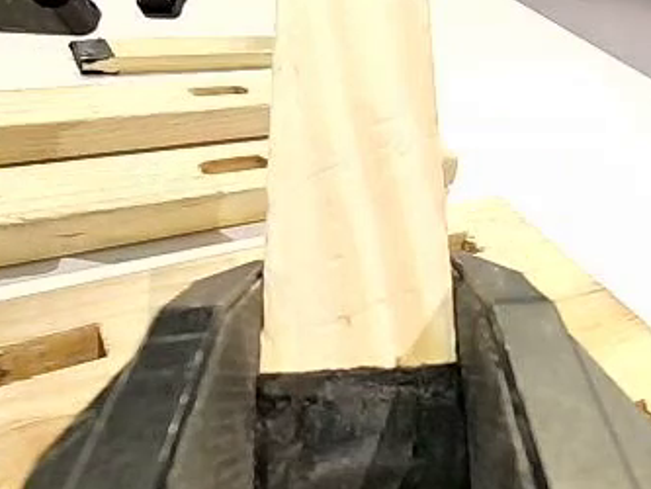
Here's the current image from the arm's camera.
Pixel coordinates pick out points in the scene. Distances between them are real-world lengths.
* **measured distance point [618, 77] to point [124, 405]:** 20.1 inches
* **measured depth of point [276, 77]:** 4.0 inches
* **point [47, 137] distance from viewpoint:** 10.1 inches
* **depth reading for point [159, 284]:** 7.8 inches
* **camera range to point [618, 77]:** 18.7 inches
* **d(point [47, 137], point [276, 77]):** 7.6 inches
* **nearer the camera, point [165, 71] or point [624, 325]:** point [624, 325]
